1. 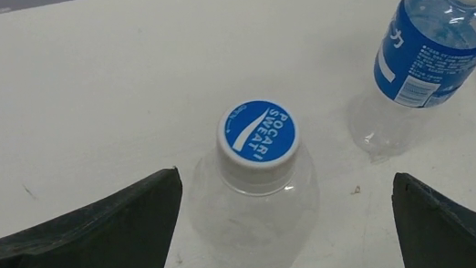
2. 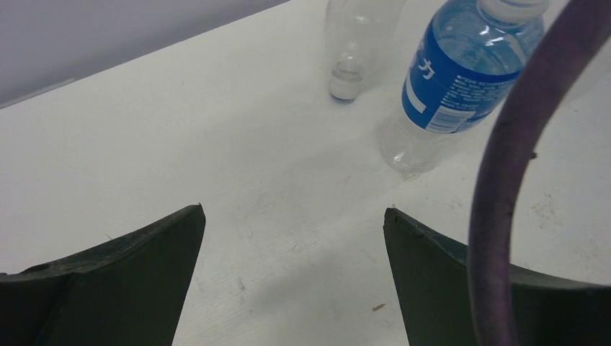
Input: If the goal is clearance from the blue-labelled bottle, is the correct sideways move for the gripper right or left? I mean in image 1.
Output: left
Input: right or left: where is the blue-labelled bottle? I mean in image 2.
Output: right
